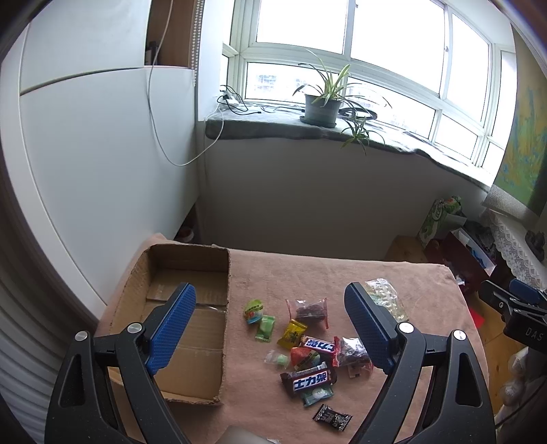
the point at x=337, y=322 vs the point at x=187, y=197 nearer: the point at x=337, y=322
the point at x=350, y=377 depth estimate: 248mm
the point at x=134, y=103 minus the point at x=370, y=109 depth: -702mm
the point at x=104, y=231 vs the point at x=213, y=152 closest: the point at x=104, y=231
